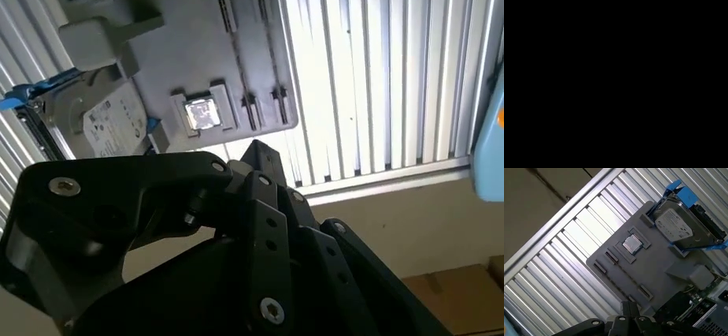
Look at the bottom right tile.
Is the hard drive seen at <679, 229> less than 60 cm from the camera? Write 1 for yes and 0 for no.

1

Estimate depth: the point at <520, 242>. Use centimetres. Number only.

108.0

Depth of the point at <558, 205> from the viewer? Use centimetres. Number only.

109.0

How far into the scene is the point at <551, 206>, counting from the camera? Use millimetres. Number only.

1088

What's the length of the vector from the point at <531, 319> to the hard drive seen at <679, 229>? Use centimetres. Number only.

37.5

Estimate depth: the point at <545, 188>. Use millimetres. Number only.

1092

